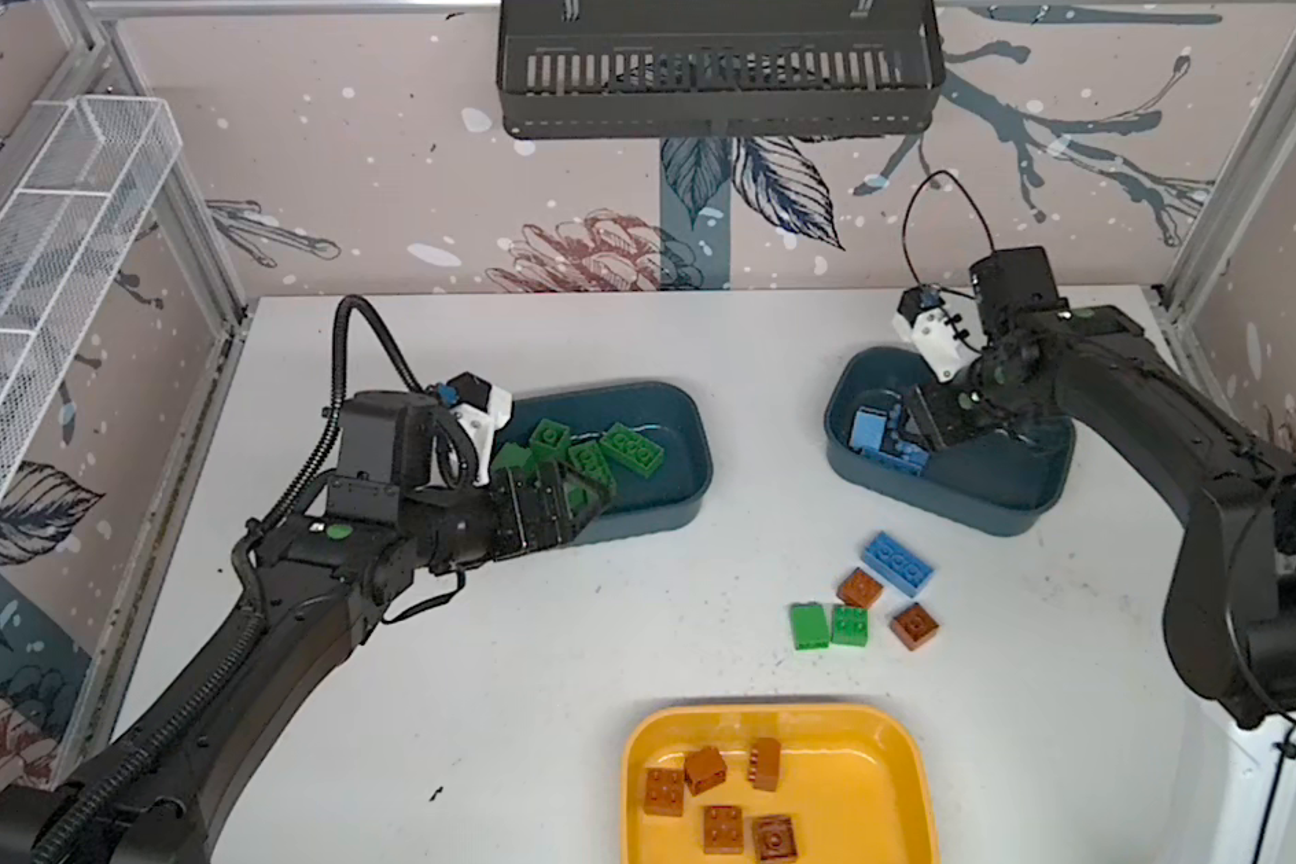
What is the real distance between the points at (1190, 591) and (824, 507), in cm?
51.0
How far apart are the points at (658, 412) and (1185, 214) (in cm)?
69.8
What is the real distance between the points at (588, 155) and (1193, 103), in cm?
67.2
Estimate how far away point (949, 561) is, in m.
1.010
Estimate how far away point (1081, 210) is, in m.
1.205
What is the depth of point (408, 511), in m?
0.699
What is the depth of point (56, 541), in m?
0.948
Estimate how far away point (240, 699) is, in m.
0.498
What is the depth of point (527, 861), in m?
0.836
